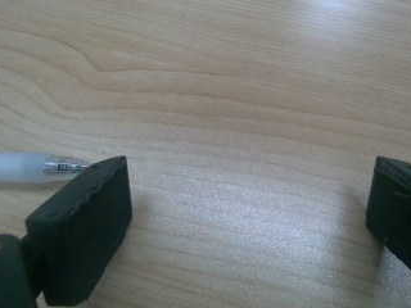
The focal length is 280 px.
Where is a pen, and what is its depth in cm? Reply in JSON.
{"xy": [13, 167], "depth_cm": 10.0}
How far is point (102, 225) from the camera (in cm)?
7.1
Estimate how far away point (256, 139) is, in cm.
11.6
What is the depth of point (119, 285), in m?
0.091
